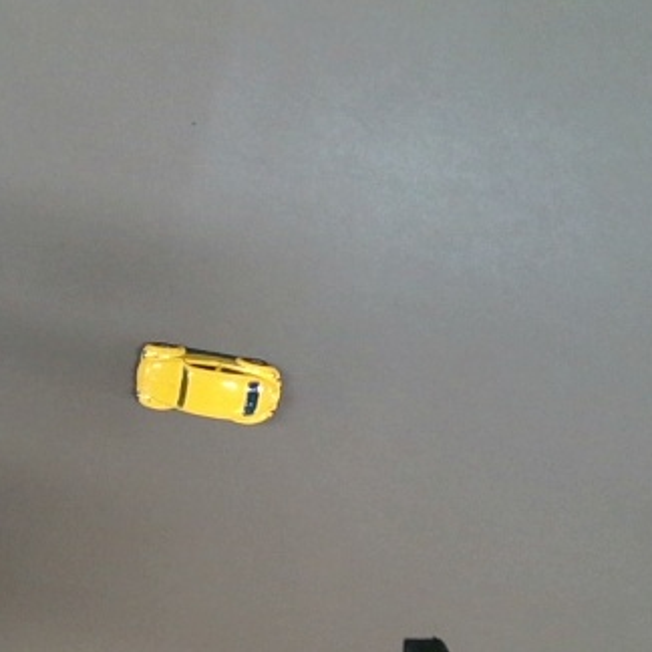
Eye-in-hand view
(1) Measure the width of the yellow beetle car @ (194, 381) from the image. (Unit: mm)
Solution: ~45 mm.
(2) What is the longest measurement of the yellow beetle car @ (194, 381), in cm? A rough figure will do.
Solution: ~10 cm.
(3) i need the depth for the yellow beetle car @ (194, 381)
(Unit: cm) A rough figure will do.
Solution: ~55 cm.
